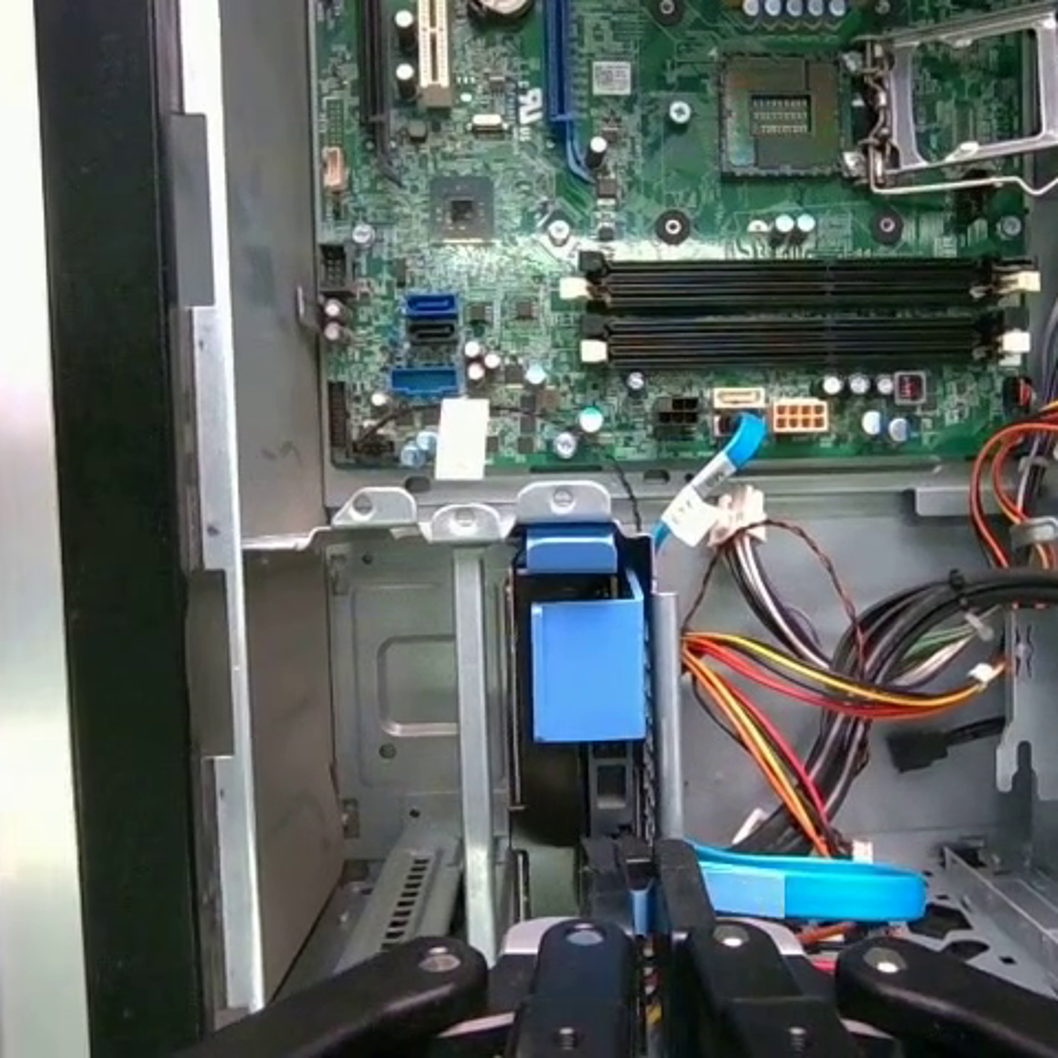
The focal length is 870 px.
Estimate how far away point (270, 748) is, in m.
0.23
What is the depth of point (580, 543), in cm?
15.5
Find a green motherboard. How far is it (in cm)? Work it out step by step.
Location: (587, 210)
Edges: (318, 234), (1026, 234)
Size in pixels = 1026 - 318 = 708 px
True size: about 24.4 cm
Distance = focal length * true size / size in pixels = 870 * 24.4 / 708 = 30.0 cm
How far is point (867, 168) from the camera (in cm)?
29.7
